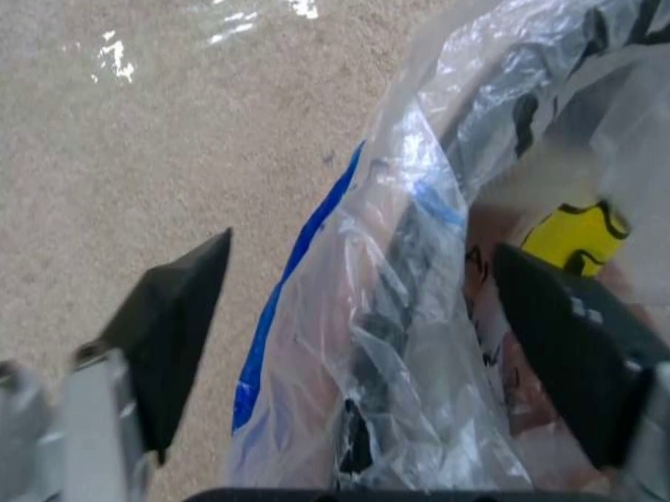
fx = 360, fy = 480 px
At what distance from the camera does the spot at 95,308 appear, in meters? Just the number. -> 0.29
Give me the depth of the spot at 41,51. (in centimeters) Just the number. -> 31
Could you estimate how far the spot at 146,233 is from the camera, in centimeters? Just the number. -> 30
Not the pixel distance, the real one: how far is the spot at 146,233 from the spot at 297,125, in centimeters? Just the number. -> 15
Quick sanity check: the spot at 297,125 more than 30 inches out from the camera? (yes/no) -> no
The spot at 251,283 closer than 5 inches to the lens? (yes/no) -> no
